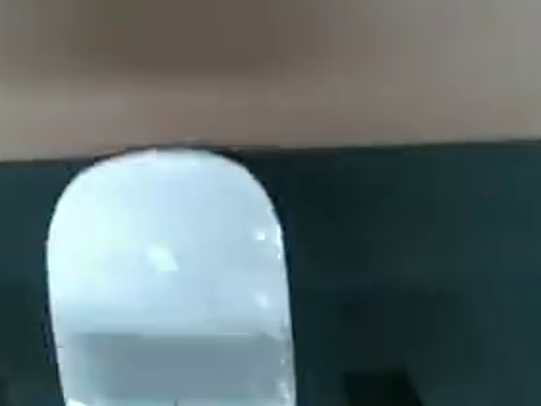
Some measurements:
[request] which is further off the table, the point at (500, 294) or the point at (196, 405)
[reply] The point at (196, 405) is higher.
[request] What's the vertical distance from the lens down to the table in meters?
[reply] It's 0.184 m up.
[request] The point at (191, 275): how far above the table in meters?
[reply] It's 0.024 m up.
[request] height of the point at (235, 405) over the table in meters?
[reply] It's 0.023 m up.
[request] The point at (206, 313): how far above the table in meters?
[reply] Its height is 0.024 m.
